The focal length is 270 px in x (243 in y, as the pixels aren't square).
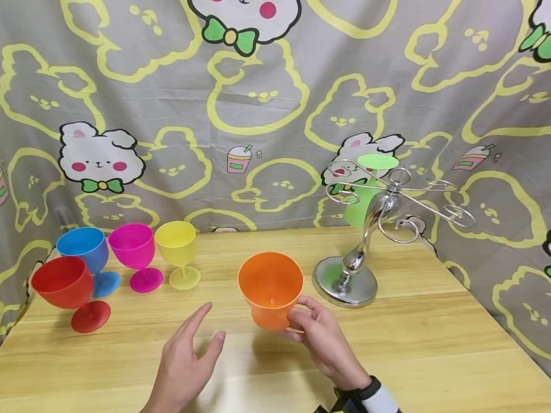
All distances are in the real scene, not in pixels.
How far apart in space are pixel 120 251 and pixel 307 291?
1.391 feet

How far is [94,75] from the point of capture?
1.485 feet

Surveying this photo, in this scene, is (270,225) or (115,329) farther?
(270,225)

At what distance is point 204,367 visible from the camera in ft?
1.155

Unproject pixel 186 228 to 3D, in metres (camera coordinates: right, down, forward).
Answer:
(-0.180, 0.049, 0.531)

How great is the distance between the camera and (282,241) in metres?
0.772

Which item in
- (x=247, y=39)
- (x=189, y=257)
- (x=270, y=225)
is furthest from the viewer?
(x=270, y=225)

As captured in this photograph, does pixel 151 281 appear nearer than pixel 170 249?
No

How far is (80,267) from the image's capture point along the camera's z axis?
433mm

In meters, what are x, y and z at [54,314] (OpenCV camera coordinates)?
(-0.455, 0.249, 0.509)

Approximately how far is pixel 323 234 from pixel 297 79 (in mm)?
468

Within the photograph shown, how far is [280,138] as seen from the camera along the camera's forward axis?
1.984 feet

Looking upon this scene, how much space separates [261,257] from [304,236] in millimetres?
437

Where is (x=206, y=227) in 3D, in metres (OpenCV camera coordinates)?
(-0.194, 0.067, 0.743)

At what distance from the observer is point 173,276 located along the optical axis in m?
0.620

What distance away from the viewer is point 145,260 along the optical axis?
1.841ft

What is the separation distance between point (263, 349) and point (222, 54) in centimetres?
60.7

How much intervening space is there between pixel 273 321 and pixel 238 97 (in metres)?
0.469

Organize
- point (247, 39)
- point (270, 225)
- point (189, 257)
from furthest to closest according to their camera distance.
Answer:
point (270, 225) > point (189, 257) > point (247, 39)

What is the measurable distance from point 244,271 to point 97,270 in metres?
0.352

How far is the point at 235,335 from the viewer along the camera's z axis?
52.7 cm

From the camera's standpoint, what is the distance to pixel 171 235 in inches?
20.56

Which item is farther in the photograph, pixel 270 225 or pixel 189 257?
pixel 270 225
